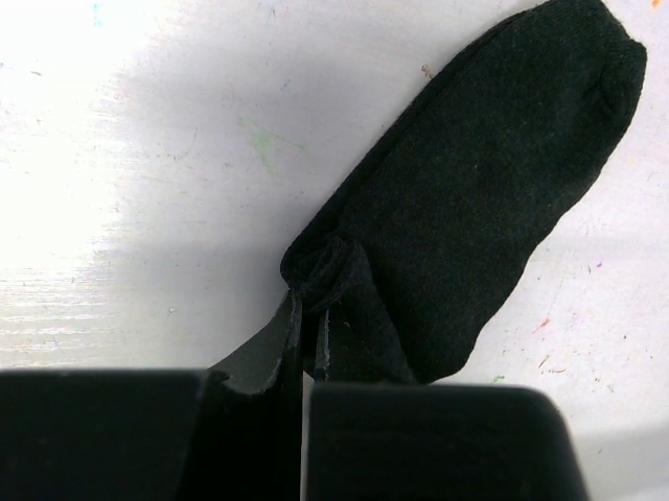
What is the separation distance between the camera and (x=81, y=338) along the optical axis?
140 millimetres

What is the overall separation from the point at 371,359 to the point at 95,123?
103mm

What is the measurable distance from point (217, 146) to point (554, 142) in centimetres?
13.8

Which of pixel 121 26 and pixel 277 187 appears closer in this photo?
pixel 121 26

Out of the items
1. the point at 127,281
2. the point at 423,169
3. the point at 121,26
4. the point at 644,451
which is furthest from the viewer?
the point at 644,451

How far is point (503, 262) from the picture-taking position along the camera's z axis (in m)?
0.19

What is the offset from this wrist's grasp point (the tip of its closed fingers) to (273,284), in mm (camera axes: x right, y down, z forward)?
(-17, -6, 7)

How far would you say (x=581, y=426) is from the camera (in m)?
0.27

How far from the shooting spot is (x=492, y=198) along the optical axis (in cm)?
17.2

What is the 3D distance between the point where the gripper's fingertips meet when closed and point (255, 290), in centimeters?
2.4

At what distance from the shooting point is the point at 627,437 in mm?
297

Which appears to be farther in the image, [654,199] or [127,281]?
[654,199]

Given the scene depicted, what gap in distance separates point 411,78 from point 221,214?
82mm

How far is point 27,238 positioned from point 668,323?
33.7 centimetres

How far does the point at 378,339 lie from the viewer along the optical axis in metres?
0.17

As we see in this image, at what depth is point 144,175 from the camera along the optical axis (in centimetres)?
12.7

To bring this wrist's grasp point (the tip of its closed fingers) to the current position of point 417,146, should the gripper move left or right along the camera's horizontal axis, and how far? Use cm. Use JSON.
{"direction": "right", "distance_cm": 3.8}

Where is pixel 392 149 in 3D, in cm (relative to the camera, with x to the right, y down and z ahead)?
(2.2, -3.9, 15.2)

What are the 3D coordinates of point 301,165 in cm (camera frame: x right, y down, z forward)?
(-1.1, -3.1, 14.3)

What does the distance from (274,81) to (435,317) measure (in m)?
0.12

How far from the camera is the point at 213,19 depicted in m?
0.12

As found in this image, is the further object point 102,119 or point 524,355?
point 524,355

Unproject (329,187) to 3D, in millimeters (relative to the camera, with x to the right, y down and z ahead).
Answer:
(-1, -24, 149)

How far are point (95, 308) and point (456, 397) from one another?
13.9cm

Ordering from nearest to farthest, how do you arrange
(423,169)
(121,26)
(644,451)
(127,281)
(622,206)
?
(121,26), (127,281), (423,169), (622,206), (644,451)

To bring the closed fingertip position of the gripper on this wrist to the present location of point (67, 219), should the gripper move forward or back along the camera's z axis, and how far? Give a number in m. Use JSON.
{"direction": "back", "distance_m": 0.024}

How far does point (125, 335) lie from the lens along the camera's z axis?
0.475ft
